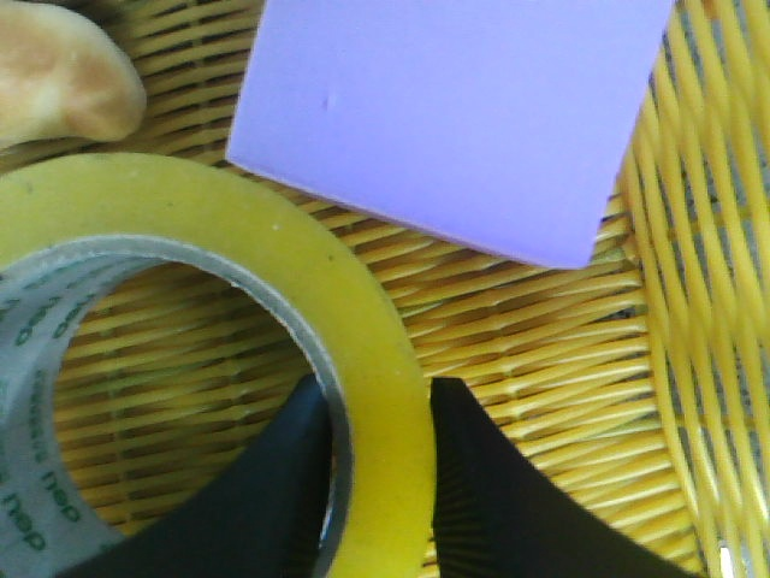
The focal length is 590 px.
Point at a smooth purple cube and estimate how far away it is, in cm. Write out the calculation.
Pixel: (452, 114)
Endpoints: (258, 34), (628, 139)
Apparent span = √((628 - 258)² + (139 - 34)²) = 385 px
Actual span ≈ 6.0 cm
Depth = focal length × actual span / apparent span = 590 × 6.0 / 385 = 9.2 cm
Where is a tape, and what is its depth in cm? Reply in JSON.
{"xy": [301, 301], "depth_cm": 9.8}
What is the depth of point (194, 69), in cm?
15.4
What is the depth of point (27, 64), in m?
0.134
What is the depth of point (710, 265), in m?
0.131
